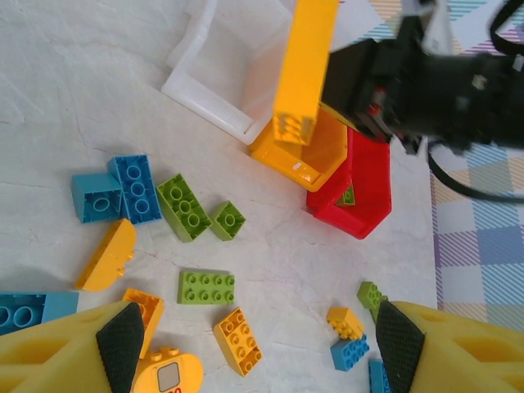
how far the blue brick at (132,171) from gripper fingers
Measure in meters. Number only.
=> 0.243
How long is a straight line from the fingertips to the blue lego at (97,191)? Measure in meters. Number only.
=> 0.214
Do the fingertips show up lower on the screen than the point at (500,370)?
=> no
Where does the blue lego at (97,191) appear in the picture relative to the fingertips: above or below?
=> above
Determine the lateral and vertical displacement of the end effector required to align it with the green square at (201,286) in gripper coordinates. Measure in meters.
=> left by 0.058 and down by 0.153
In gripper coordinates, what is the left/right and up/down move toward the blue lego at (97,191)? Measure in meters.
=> left by 0.130 and down by 0.037
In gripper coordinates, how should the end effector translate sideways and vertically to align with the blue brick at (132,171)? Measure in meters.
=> left by 0.116 and down by 0.036
